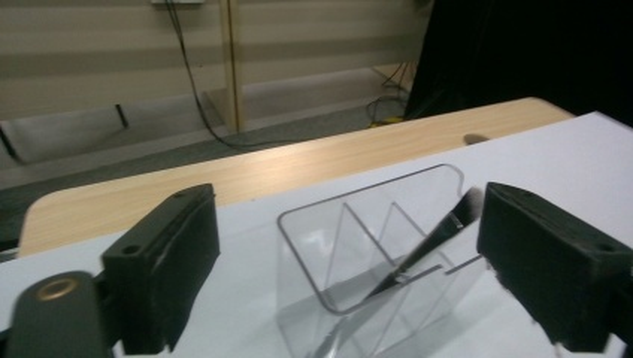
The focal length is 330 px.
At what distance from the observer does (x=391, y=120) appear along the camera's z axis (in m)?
1.78

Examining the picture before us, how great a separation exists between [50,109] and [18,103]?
0.08 meters

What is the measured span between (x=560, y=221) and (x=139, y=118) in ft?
6.03

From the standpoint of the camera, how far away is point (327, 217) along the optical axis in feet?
0.61

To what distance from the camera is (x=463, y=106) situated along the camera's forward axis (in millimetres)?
1462

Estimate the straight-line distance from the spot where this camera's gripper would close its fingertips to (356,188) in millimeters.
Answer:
229

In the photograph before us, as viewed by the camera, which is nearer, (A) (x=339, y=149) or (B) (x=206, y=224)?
(B) (x=206, y=224)

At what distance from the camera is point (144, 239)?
0.07m

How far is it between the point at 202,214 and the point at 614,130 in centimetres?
65.3

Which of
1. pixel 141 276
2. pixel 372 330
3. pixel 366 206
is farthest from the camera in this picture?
pixel 366 206

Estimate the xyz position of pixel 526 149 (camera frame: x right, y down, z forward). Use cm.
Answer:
(28.3, -4.0, 43.6)

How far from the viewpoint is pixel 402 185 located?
20.5 cm

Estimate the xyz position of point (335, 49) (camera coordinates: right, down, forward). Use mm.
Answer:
(86, -627, 1569)

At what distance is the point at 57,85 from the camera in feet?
3.56

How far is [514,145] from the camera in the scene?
1.448 feet

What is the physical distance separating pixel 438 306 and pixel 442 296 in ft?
0.05

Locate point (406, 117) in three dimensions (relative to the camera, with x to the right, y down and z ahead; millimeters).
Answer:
(428, -297, 1550)

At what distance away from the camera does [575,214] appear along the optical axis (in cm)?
34.5

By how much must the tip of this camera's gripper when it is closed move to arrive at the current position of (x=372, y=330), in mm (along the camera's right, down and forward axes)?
(19, 71, 53)

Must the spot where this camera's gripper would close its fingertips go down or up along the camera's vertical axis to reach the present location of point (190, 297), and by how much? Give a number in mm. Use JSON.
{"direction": "down", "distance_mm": 22}

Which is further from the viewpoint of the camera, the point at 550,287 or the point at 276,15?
the point at 276,15

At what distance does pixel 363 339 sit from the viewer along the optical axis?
172 mm

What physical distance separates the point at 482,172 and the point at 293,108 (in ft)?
5.06

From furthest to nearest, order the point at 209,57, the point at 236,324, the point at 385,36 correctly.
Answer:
the point at 385,36, the point at 209,57, the point at 236,324

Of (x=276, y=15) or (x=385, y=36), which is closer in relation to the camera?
(x=276, y=15)

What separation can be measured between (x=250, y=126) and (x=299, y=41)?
0.49 metres

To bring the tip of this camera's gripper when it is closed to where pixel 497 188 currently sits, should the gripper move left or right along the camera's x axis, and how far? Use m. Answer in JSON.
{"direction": "right", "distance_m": 0.041}
